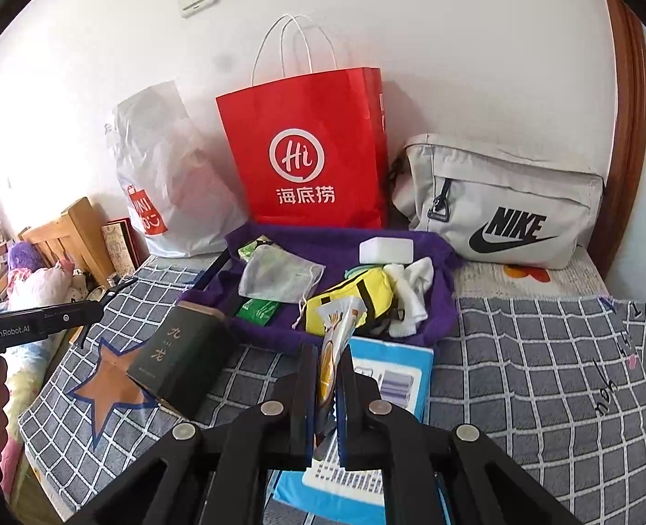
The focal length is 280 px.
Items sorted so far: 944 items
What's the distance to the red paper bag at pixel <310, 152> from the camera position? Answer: 15.1 in
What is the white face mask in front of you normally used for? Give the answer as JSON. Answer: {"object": "face mask", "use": "covering the nose and mouth"}
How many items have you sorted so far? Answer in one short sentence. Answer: I have sorted 944 items so far.
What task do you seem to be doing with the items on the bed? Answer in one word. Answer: Tidying
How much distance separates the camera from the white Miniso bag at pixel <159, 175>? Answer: 14.9 in
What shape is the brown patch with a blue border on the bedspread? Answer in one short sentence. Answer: It is shaped like a star.
